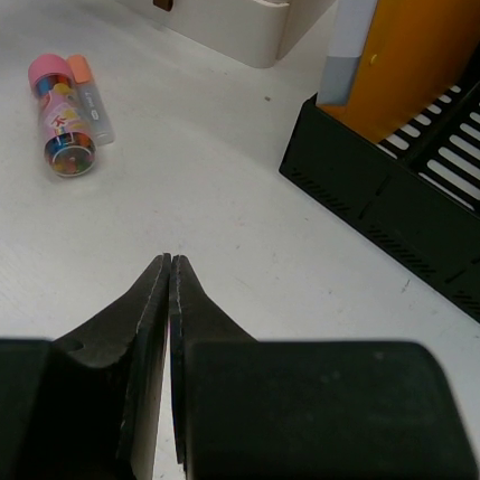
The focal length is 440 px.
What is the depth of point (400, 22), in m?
0.30
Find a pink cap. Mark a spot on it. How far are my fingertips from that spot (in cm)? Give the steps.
Where the fingertips would meet: pixel (170, 267), depth ≈ 14.9 cm
Pink cap: pixel (48, 65), depth ≈ 41.2 cm
Forward = object depth - fingertip depth = 41.2 - 14.9 = 26.3 cm
Right of the fingertips ≈ -12.7 cm
Down from the fingertips ≈ -16.1 cm
Straight-line distance = √(forward² + right² + down²) = √(26.3² + (-12.7)² + (-16.1)²) = 33.3 cm
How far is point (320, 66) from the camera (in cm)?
49.3
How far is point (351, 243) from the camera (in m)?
0.38
